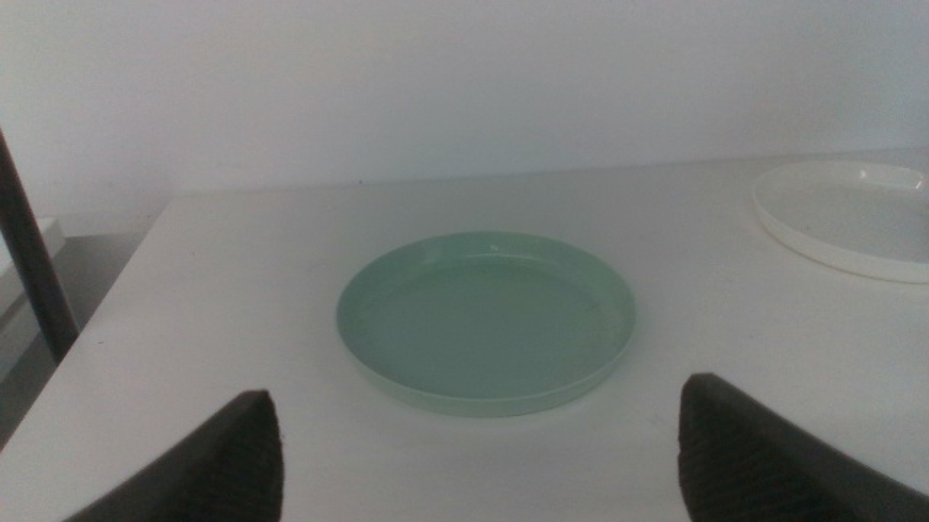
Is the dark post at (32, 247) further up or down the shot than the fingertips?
up

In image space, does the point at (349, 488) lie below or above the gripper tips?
below

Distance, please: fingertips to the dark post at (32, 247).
0.385 m

